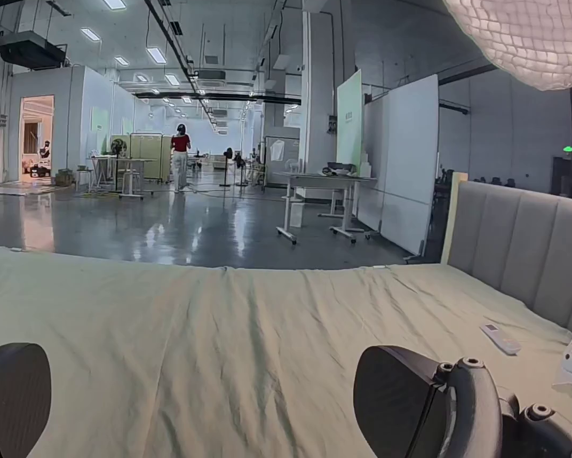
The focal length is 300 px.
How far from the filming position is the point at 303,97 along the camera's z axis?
603.1 cm

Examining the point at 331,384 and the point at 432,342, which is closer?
the point at 331,384

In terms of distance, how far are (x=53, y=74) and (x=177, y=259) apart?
626.2 centimetres

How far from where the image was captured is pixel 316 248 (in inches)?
124.35

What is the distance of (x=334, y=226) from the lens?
4.03 m

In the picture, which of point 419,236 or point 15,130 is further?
point 15,130

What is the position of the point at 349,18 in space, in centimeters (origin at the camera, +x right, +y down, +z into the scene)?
(162.1, -433.7, 546.8)

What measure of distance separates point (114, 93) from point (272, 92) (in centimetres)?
397.4

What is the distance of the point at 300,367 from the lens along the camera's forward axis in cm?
54.9

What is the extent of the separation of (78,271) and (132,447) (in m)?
0.68

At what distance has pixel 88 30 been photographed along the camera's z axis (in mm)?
5095

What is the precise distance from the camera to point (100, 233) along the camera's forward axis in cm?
290.0

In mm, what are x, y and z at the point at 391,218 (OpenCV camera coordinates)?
(1251, -110, 3515)

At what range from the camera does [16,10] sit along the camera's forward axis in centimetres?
362.3

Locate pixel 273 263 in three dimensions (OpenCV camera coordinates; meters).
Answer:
(-0.097, 0.293, 2.606)

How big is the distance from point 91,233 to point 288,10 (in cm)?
635.6

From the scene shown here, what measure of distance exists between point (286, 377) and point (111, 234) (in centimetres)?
304.8

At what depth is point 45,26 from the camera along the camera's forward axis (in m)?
4.22

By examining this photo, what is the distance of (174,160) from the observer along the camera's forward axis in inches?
248.10

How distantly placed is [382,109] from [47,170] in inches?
276.77

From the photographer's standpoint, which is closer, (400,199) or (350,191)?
(400,199)

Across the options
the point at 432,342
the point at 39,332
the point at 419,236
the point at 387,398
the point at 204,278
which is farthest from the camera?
the point at 419,236

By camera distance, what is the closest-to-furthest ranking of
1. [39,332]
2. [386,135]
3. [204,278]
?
[39,332]
[204,278]
[386,135]
